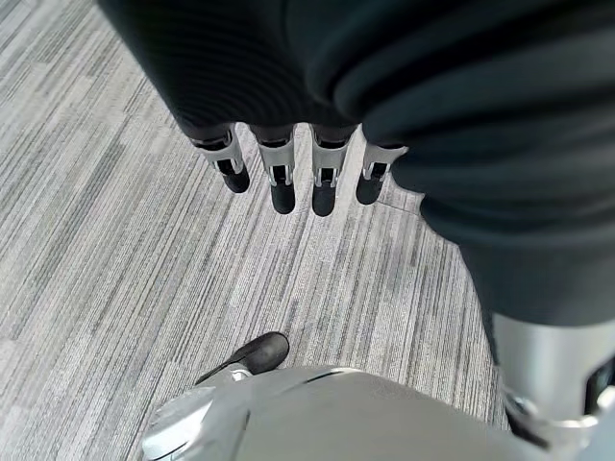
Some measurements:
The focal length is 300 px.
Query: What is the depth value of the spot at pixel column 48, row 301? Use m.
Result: The camera is 0.530m from the spot at pixel column 48, row 301.
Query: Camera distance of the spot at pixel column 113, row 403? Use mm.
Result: It's roughly 499mm from the lens.
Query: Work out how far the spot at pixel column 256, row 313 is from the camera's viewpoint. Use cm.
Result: Depth: 56.9cm.
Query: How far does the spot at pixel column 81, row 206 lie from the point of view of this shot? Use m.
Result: About 0.583m.
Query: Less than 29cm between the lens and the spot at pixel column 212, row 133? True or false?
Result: true
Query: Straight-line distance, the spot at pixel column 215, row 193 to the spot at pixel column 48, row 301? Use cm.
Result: 34.6cm or so.
